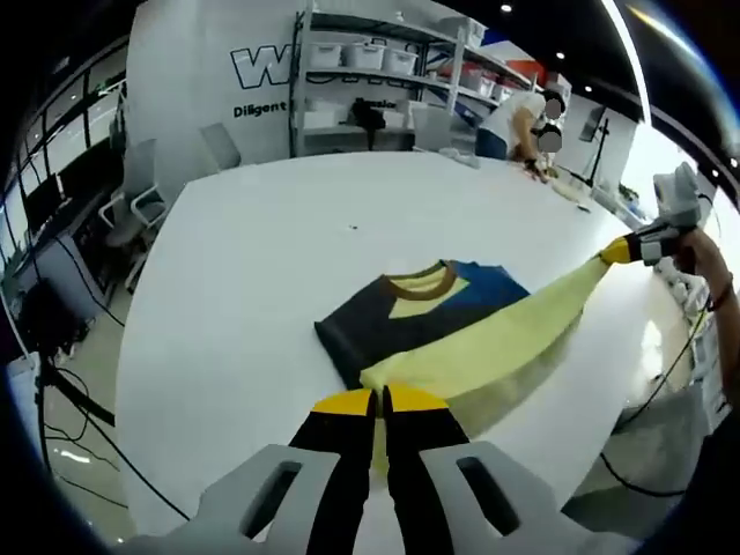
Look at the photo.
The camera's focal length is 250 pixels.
Operator: The brown collar at (419, 281) is how far from the camera in millimeters?
Robot: The depth is 384 mm.
Operator: The white table at (230, 266) is how far from the camera in millimeters?
Robot: The depth is 378 mm.
Operator: Pixel (290, 289) is how far from the camera in millimeters?
Robot: The depth is 354 mm.
Operator: The person at (509, 123) is how far from the camera in millimeters?
Robot: The depth is 1212 mm.
Operator: Pixel (523, 138) is how far from the camera in millimeters?
Robot: The depth is 1211 mm.
Operator: Pixel (176, 352) is how far from the camera in millimeters?
Robot: The depth is 243 mm.
Operator: How far is the white table at (230, 266) to the brown collar at (419, 281) in millimeters?
Robot: About 325 mm apart.
